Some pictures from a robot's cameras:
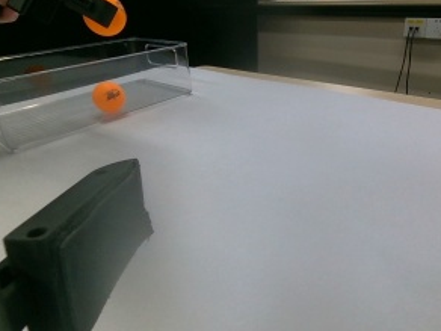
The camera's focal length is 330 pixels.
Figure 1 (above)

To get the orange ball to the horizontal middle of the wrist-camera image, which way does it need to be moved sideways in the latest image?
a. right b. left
a.
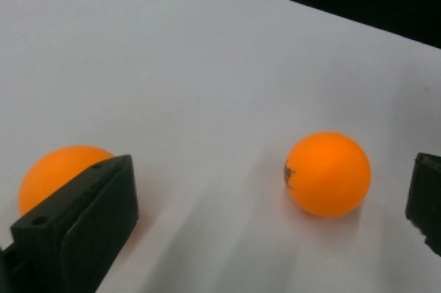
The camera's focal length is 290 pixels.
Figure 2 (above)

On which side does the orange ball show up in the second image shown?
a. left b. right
b.
